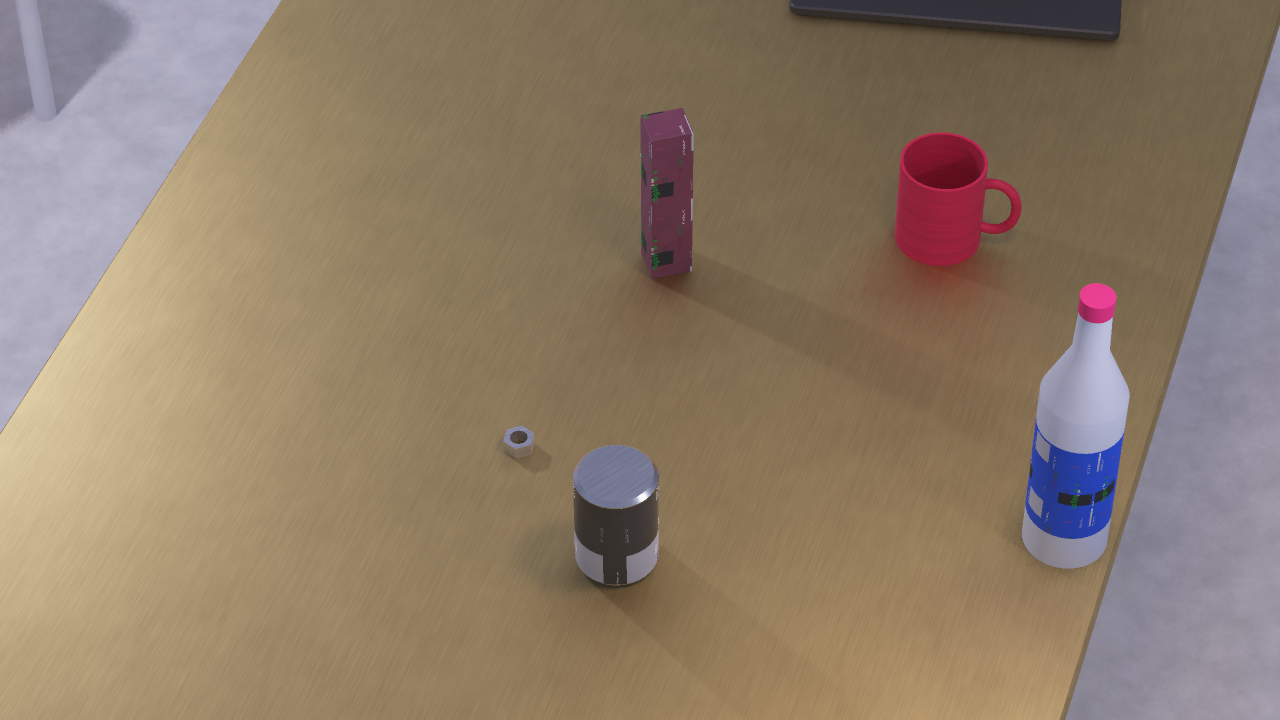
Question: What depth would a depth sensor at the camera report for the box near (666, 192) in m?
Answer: The depth is 3.02 m.

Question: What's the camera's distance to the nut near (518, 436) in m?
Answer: About 2.95 m from the camera.

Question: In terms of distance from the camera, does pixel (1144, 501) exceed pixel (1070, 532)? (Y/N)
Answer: Y.

